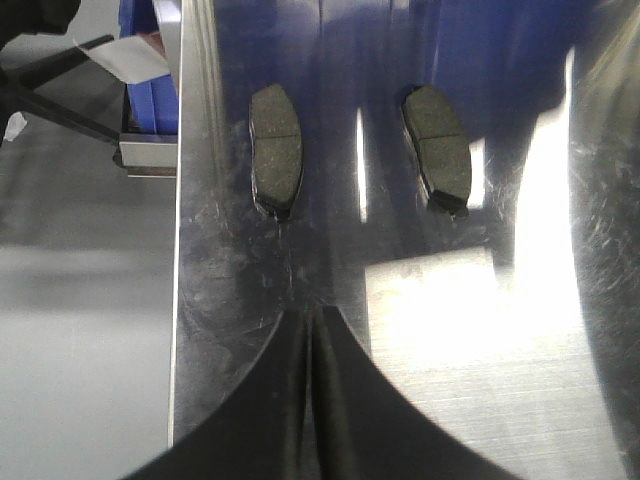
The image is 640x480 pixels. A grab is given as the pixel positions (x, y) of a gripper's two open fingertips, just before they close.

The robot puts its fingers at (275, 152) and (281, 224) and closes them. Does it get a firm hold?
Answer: No

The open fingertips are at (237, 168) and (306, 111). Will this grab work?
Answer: Yes

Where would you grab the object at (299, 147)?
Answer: [[237, 147], [316, 145]]

